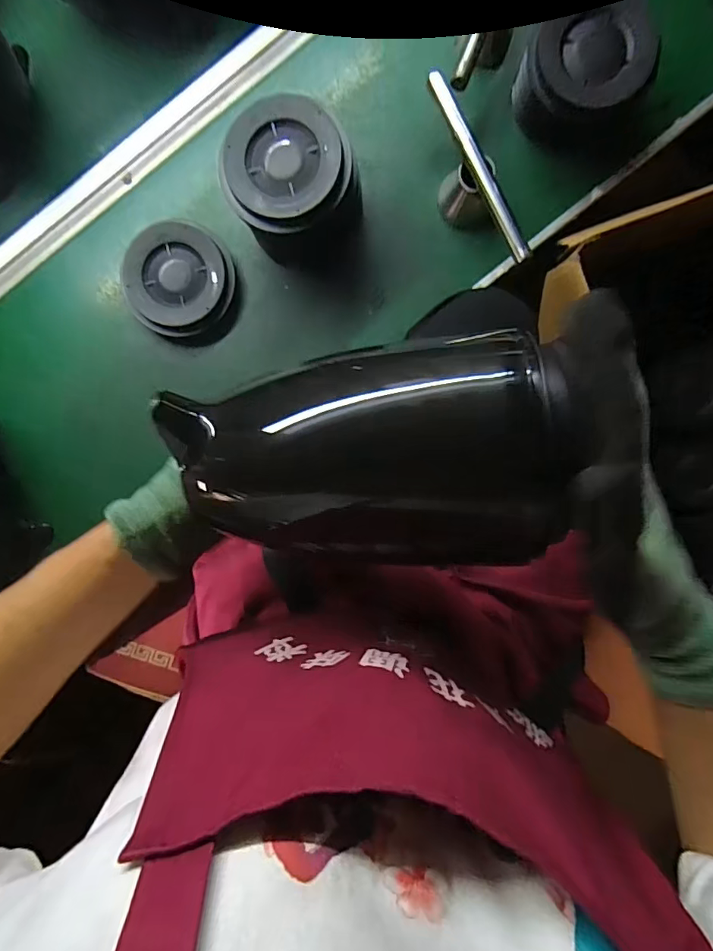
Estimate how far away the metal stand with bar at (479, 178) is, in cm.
51.9
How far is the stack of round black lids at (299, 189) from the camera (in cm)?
50.4
